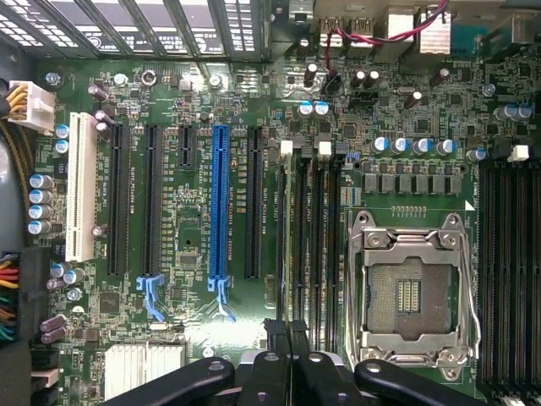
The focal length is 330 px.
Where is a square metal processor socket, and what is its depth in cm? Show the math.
Pixel: (410, 293)
Edges: (411, 364), (415, 228)
Apparent span = sqrt((415 - 411)^2 + (364 - 228)^2) = 136 px
True span: about 8.2 cm
Depth = focal length * true span / apparent span = 330 * 8.2 / 136 = 19.9 cm
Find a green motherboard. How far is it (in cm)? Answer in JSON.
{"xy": [194, 101], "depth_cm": 20.5}
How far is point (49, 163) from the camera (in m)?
0.202
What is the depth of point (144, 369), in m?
0.194
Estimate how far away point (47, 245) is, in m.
0.201
